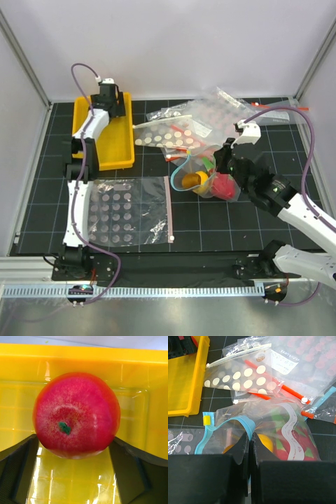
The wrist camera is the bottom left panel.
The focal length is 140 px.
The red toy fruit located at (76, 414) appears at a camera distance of 10.1 cm.
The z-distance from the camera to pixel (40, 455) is 16.5 cm.
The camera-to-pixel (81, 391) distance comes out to 10.3 cm.
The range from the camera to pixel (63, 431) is 10.3 cm.
